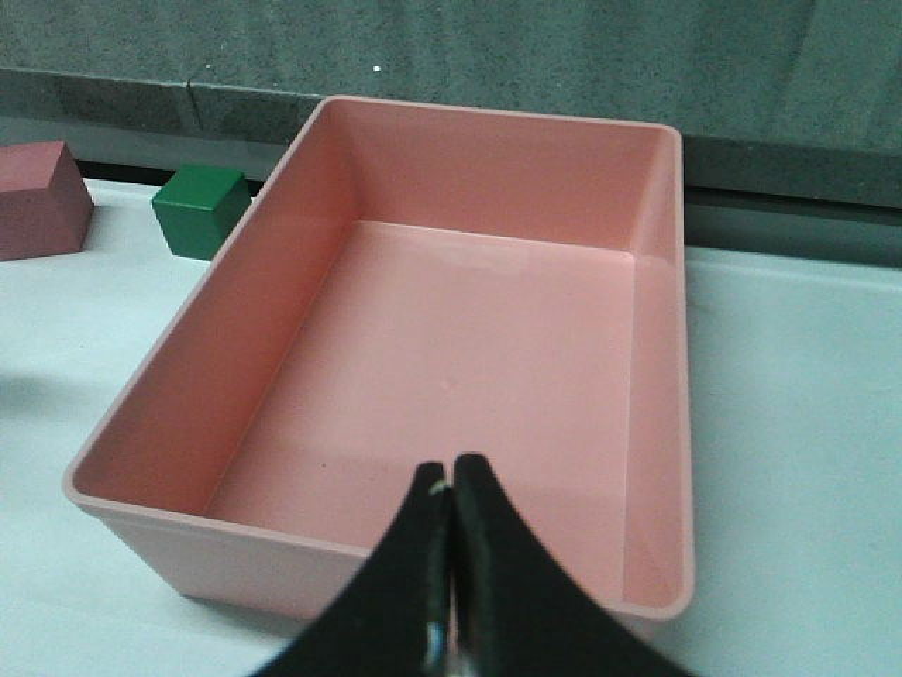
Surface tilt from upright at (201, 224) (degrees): 3
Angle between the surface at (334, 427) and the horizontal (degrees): 0
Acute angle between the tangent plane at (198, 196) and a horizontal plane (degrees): 5
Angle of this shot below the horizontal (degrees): 47
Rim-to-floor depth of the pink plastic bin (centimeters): 9.7
